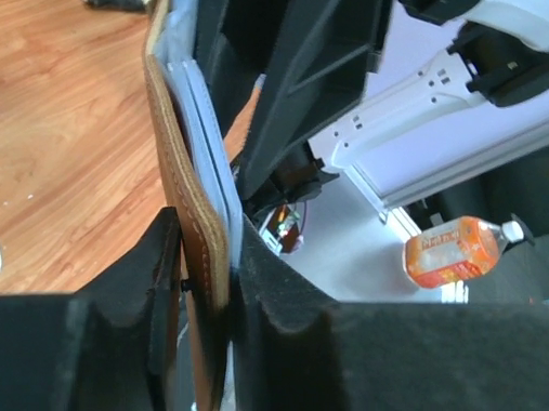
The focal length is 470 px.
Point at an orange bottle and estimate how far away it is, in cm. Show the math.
Position in the image: (454, 253)
Opposite edges: (456, 219), (471, 277)
Size in the image = sqrt((471 - 456)^2 + (277 - 219)^2) = 60 px
Physical size: about 10.4 cm
Distance from the camera = focal length * physical size / size in the image = 470 * 10.4 / 60 = 81.5 cm
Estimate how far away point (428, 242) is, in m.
0.87
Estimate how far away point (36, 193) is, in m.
0.49
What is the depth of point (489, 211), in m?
2.46
